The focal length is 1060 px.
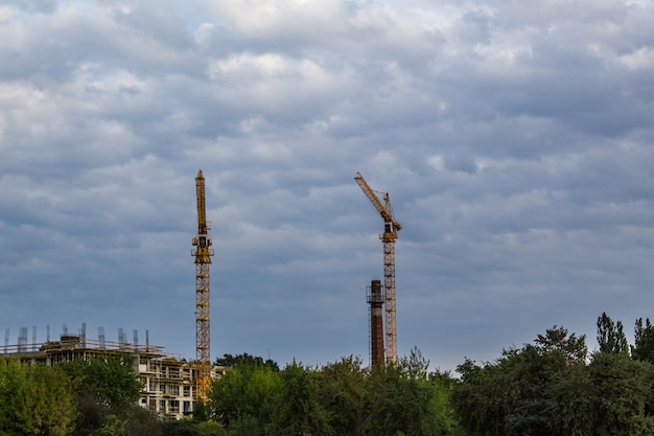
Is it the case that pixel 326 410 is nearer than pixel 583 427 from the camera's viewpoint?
No

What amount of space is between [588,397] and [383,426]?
60.6 ft

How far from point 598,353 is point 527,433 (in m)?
6.20

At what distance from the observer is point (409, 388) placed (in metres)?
71.8

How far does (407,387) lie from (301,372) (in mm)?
9204

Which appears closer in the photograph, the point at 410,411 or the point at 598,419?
the point at 598,419

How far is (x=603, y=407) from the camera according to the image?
187ft

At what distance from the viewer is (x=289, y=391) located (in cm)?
7681

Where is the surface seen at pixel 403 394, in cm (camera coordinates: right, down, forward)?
(521, 1197, 7162)

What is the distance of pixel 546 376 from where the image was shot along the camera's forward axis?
63.7 m

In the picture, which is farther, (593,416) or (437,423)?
(437,423)

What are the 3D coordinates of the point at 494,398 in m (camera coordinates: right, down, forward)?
(10.24, 11.04, 64.50)

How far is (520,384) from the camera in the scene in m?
64.1

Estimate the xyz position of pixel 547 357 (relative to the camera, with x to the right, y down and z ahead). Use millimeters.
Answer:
(13322, 8377, 63688)

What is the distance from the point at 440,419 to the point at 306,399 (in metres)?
10.1

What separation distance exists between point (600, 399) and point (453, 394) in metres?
13.5

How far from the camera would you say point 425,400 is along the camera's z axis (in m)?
71.2

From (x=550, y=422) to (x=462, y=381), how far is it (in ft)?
51.6

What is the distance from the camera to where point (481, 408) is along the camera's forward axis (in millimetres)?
65188

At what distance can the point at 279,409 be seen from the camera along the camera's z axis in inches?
3044

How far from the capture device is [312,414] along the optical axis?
7562cm
